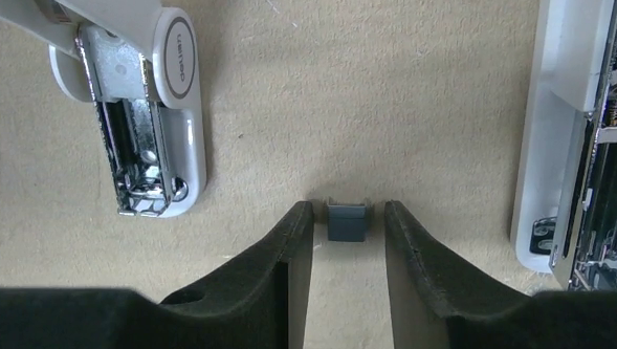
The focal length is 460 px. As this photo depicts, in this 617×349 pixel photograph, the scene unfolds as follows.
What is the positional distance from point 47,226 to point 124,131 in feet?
0.218

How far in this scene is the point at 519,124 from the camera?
13.2 centimetres

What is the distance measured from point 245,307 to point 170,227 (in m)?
0.105

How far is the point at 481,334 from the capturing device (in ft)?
0.146

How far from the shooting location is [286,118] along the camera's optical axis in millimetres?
140

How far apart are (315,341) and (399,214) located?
0.080 meters

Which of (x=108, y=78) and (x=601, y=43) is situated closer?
(x=601, y=43)

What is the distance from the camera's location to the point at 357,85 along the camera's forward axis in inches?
5.23

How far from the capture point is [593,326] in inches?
1.23

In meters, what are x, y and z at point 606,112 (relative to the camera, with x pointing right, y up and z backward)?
(0.069, 0.014, -0.099)

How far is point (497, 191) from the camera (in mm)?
143

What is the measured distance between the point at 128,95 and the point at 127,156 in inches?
0.74

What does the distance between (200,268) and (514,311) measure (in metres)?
0.145

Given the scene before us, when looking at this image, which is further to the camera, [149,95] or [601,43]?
[149,95]

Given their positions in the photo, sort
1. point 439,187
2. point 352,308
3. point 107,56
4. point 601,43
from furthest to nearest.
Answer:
point 352,308
point 439,187
point 107,56
point 601,43

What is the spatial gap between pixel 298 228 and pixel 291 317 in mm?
26

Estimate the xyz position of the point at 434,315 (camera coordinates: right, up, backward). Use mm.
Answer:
(17, -19, -59)

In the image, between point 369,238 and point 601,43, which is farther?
point 369,238

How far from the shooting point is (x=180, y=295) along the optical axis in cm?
7.9

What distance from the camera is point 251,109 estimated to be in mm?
140

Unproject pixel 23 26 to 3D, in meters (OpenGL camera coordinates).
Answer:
(-0.057, 0.030, -0.097)

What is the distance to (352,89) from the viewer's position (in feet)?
0.439

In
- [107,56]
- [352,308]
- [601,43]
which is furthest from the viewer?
[352,308]
